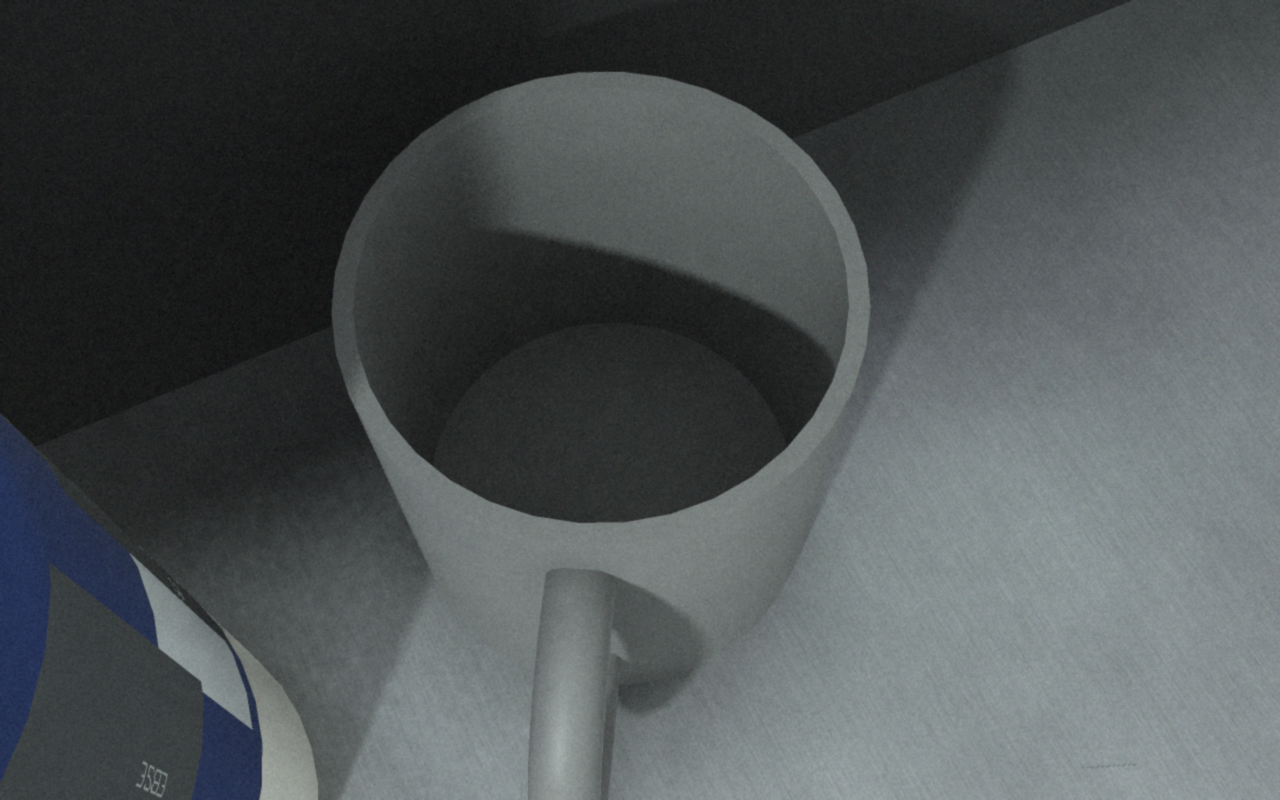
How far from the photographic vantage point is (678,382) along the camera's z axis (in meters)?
0.274

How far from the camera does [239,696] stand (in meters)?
0.201

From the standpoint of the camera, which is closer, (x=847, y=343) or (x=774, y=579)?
(x=847, y=343)

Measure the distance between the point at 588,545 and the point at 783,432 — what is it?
9.6cm

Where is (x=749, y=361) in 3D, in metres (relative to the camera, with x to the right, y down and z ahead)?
(0.021, -0.007, 0.267)

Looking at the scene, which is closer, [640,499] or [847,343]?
[847,343]

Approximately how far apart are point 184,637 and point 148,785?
24 millimetres

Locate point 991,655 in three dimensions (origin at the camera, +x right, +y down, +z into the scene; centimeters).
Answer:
(6.5, 4.7, 25.5)

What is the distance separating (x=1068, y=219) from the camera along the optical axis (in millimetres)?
294

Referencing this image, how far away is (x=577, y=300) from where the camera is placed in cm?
26.9

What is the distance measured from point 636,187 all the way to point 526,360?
0.182 feet

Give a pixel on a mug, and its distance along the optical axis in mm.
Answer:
[602, 378], 274 mm

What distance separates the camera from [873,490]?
0.881ft

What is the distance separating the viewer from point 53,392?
0.259 metres

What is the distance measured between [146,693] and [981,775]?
5.93 inches

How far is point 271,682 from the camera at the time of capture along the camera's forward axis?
0.786ft

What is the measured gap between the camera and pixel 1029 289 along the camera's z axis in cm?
28.7

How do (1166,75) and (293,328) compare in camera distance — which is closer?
(293,328)
